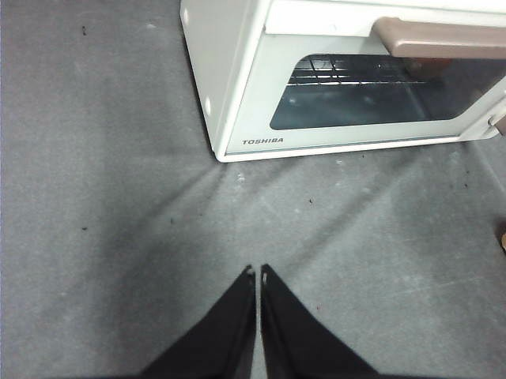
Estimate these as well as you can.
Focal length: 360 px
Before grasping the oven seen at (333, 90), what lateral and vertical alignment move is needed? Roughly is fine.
Approximately 4 inches to the right and 1 inch up.
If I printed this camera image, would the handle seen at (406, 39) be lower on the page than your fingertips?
No.
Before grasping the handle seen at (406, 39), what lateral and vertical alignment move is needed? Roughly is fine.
Approximately 4 inches to the right and 3 inches up.
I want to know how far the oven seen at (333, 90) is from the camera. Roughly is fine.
Roughly 17 inches from the viewpoint.
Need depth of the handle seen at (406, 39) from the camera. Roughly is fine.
I'd say 9 inches.
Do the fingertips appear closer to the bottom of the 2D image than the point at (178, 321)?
No.
